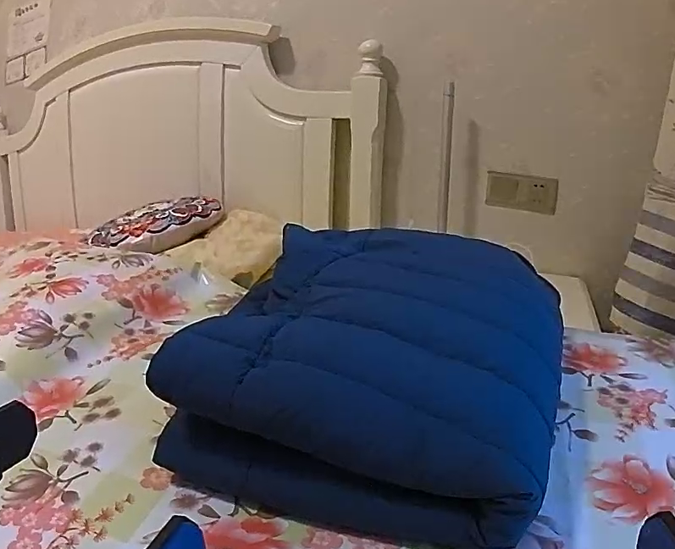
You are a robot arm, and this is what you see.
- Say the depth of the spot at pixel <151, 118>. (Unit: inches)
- 57.2 inches
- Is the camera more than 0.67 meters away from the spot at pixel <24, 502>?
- no
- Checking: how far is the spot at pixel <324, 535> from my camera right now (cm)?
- 28.9 centimeters
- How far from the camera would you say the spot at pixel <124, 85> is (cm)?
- 145.0 centimeters
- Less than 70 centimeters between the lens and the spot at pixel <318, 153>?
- no
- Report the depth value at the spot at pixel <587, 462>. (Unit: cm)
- 34.0 centimeters
